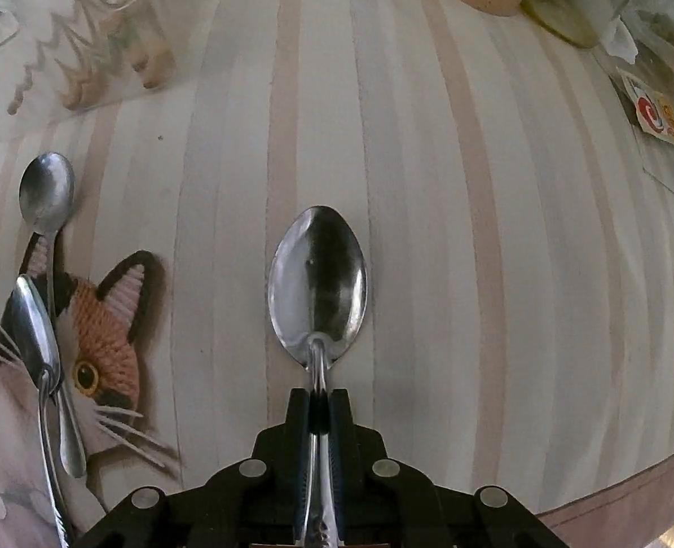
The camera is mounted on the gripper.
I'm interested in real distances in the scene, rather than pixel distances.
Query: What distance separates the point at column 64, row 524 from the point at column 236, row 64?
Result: 257 mm
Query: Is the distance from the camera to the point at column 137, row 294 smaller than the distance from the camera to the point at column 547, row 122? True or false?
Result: True
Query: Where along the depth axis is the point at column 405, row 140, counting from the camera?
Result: 144 mm
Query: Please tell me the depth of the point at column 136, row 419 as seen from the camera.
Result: 120 mm
